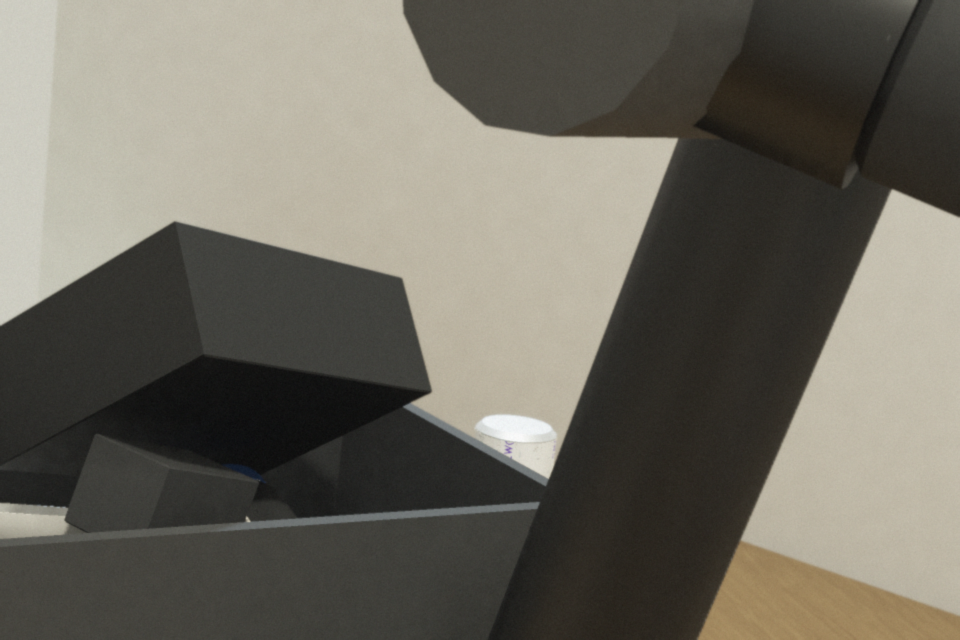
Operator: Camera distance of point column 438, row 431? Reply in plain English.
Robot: Point column 438, row 431 lies at roughly 95.5 centimeters from the camera.
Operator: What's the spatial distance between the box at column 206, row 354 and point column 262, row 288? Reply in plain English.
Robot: Between the box at column 206, row 354 and point column 262, row 288, the distance is 6.4 centimeters.
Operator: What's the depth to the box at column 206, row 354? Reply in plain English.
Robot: The box at column 206, row 354 sits 77.0 centimeters from the camera.
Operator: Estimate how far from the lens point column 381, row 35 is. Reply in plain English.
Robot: The image puts point column 381, row 35 at a depth of 505.8 centimeters.
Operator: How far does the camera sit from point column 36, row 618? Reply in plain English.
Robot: The estimated depth of point column 36, row 618 from the camera is 70.5 centimeters.
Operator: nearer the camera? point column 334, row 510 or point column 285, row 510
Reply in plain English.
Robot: Comparing point column 334, row 510 with point column 285, row 510, the nearer to the camera is point column 285, row 510.
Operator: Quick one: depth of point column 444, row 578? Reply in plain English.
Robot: Point column 444, row 578 has a depth from the camera of 80.6 centimeters.
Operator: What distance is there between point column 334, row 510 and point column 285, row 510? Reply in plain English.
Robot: Point column 334, row 510 and point column 285, row 510 sit about 17.4 centimeters from each other.
